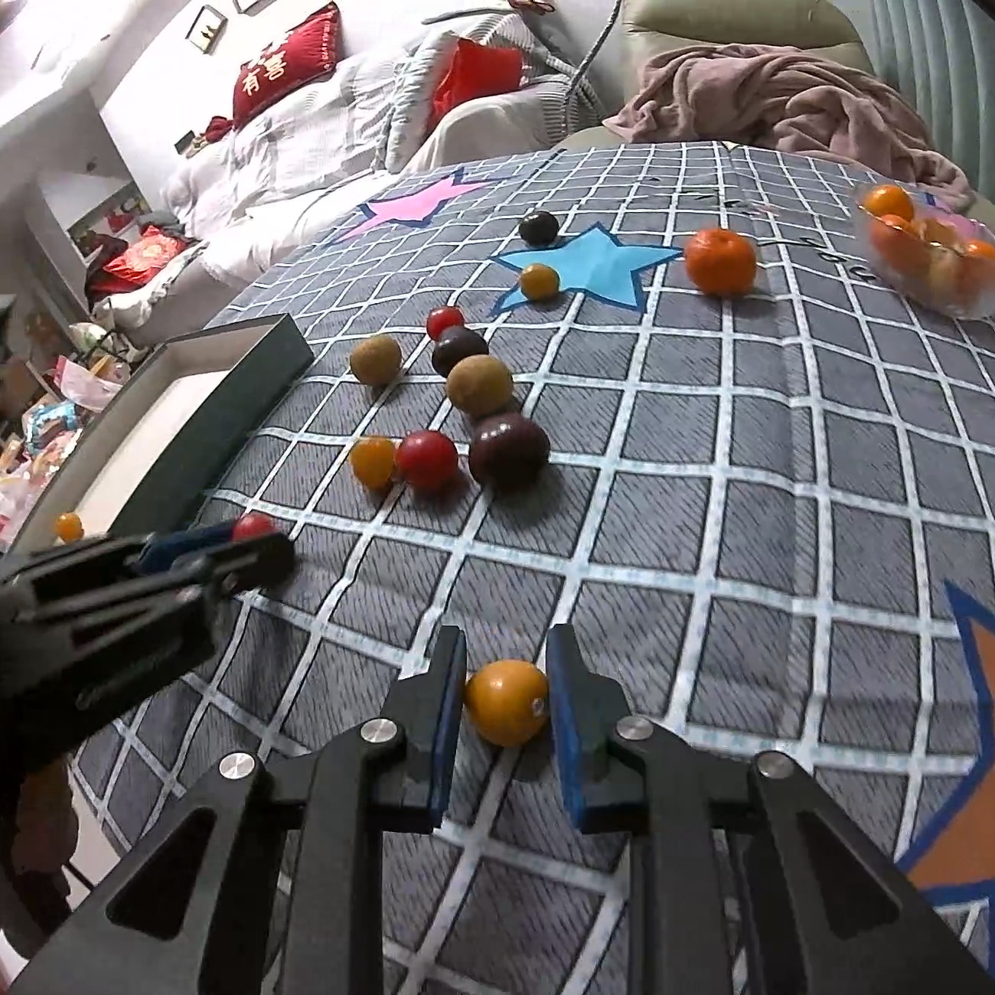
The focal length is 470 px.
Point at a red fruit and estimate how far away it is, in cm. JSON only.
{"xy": [427, 461], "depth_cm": 16.5}
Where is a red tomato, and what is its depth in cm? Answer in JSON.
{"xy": [252, 523], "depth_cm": 17.1}
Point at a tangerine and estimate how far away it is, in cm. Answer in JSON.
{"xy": [720, 260], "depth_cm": 18.7}
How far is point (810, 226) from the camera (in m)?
0.241
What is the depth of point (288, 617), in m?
0.161
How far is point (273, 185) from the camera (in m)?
1.510
